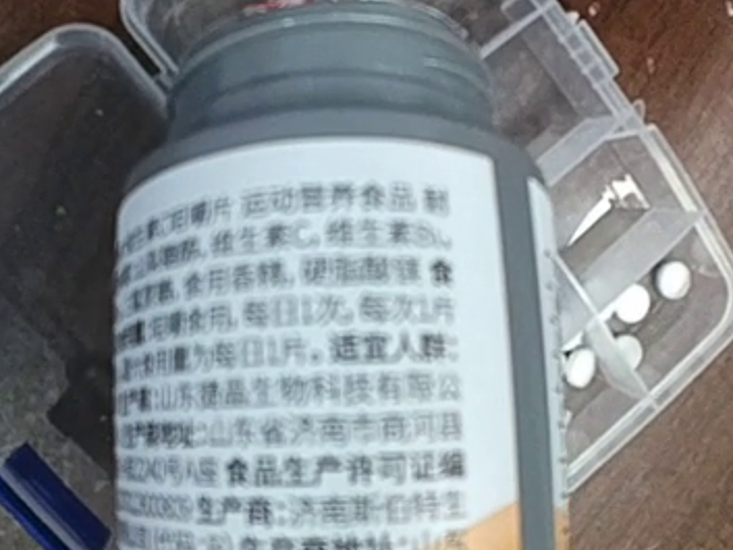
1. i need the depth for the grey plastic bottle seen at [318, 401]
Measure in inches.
About 2.1 inches.
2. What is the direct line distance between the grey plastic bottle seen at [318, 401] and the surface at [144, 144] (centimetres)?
About 8.9 centimetres.
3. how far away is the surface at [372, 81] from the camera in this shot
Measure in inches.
About 2.7 inches.
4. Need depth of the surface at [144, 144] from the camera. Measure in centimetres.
About 12.7 centimetres.
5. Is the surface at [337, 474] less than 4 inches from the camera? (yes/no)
Yes.
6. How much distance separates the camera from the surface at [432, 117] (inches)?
About 2.5 inches.
